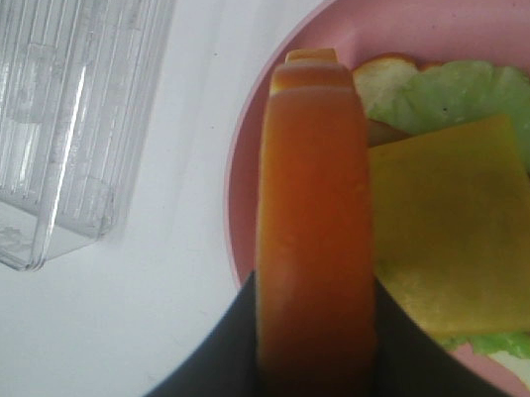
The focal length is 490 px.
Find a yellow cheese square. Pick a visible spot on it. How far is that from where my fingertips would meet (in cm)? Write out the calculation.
Where the fingertips would meet: at (299, 303), depth: about 12.0 cm
Yellow cheese square: at (460, 224), depth: about 18.4 cm
Ahead = object depth - fingertip depth = 18.4 - 12.0 = 6.4 cm
Right of the fingertips: about 5.9 cm
Down from the fingertips: about -1.3 cm
Distance = sqrt(ahead^2 + right^2 + down^2) = sqrt(6.4^2 + 5.9^2 + (-1.3)^2) = 8.8 cm
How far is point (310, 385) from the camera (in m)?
0.074
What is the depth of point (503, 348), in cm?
19.4
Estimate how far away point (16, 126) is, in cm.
32.6
